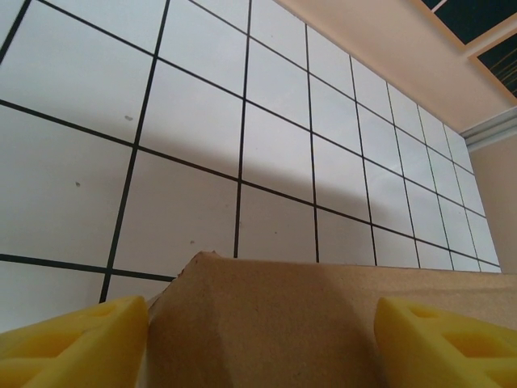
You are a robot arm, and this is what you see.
<question>Tell me how far the end effector's fingertips are from the cardboard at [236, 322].</question>
<answer>0.014 m</answer>
